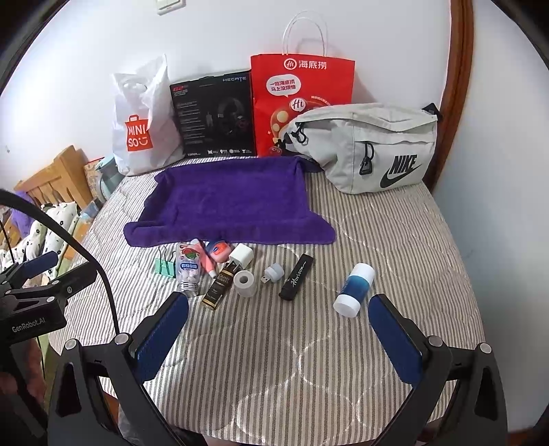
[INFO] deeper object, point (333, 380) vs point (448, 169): point (448, 169)
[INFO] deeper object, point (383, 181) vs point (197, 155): point (197, 155)
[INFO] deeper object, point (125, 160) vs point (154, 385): point (125, 160)
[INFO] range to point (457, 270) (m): 0.304
